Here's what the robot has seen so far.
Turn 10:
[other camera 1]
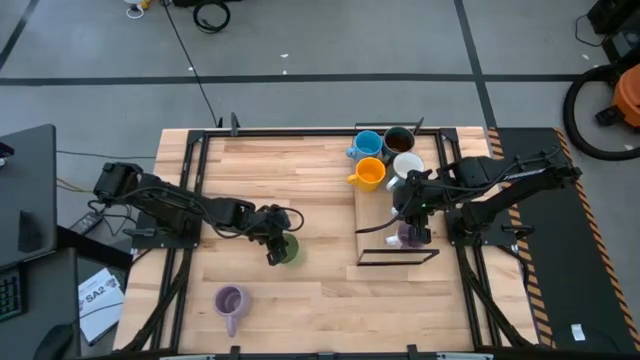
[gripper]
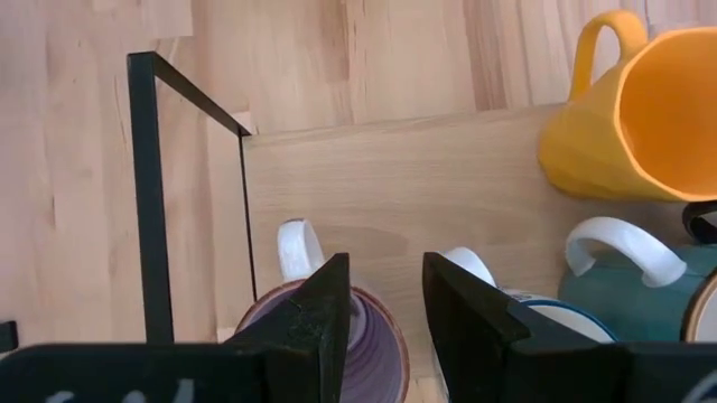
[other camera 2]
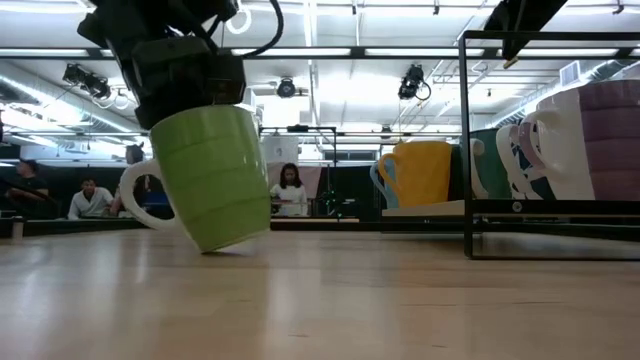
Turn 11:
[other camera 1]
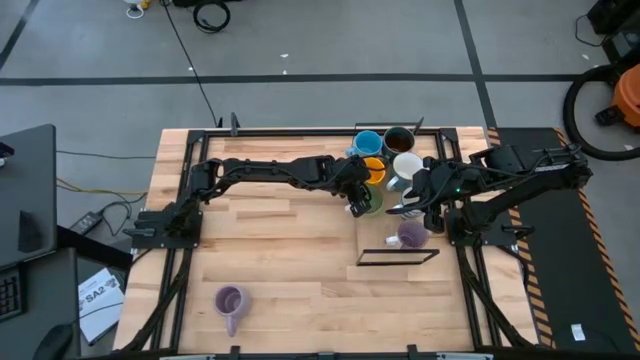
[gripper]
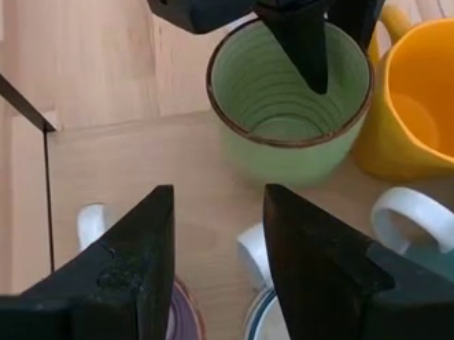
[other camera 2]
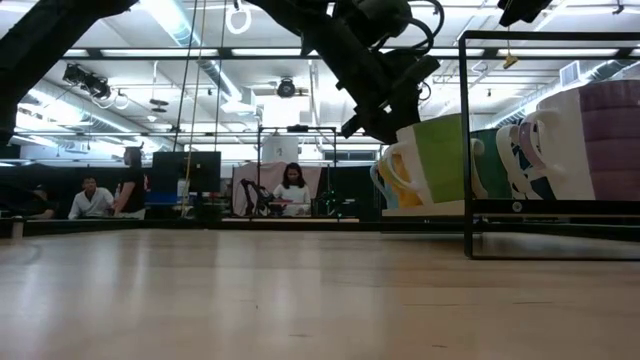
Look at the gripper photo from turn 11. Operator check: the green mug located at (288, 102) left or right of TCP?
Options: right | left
right
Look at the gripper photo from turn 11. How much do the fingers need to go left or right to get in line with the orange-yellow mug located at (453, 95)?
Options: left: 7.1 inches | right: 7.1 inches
right: 7.1 inches
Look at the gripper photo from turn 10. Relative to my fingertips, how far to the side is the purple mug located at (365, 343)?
left: 0.2 inches
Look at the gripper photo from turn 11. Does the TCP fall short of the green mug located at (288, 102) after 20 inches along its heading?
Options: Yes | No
No
